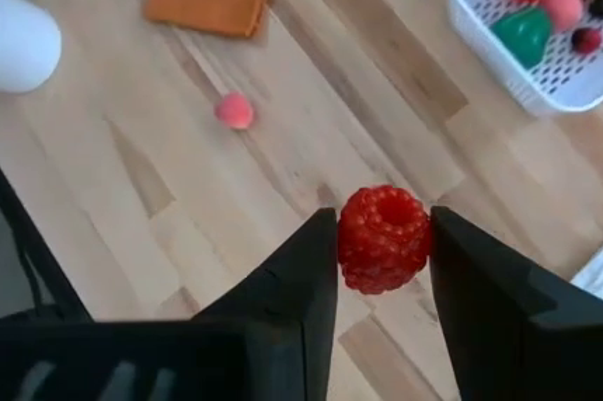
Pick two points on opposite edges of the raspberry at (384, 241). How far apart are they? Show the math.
Physical size ≈ 2.4 cm
Endpoints: (384, 185), (384, 292)
Size in pixels = 292 - 185 = 107 px
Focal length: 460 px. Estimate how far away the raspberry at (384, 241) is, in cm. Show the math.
Depth = focal length × physical size / size in pixels = 460 × 2.4 / 107 = 10.3 cm
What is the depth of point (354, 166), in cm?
41.0
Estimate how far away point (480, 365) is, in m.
0.074
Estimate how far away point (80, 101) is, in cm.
45.3
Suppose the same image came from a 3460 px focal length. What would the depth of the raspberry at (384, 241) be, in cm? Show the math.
Depth = focal length × physical size / size in pixels = 3460 × 2.4 / 107 = 77.6 cm
